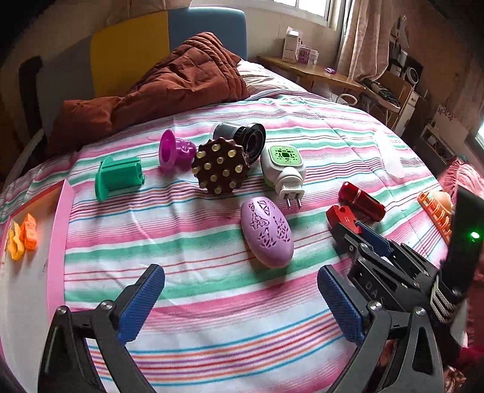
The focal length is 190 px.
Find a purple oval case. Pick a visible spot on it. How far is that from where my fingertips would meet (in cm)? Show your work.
Where the fingertips would meet: pixel (239, 259), depth ≈ 13.1 cm
Purple oval case: pixel (266, 229), depth ≈ 16.2 cm
Forward = object depth − fingertip depth = 16.2 − 13.1 = 3.1 cm
Right of the fingertips ≈ 2.3 cm
Down from the fingertips ≈ -1.9 cm
Total distance = √(forward² + right² + down²) = √(3.1² + 2.3² + (-1.9)²) = 4.3 cm
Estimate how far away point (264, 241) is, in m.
0.16
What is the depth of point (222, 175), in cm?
19.9
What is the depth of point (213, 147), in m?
0.18
